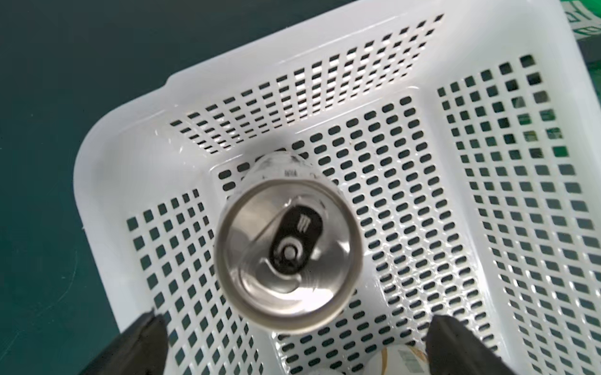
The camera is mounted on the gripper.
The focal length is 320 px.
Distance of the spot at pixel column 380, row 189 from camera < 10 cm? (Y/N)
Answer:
N
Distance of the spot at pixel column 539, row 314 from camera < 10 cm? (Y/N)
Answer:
N
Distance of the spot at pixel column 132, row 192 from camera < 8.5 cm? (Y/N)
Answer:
N
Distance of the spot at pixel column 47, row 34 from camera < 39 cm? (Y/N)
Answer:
Y
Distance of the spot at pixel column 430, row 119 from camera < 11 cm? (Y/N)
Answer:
N
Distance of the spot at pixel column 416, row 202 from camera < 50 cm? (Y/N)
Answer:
Y
